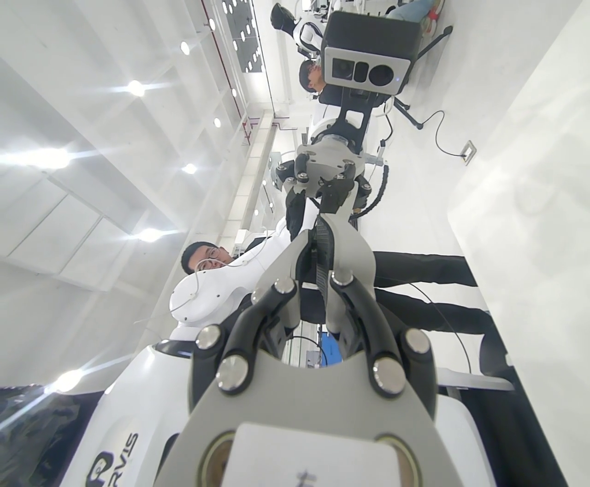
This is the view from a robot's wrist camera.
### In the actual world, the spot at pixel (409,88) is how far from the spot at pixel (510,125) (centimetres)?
250

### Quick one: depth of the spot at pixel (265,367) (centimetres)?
6

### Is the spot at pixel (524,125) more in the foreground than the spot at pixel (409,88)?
Yep

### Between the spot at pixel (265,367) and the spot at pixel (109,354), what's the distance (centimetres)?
482

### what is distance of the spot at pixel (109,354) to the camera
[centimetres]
318

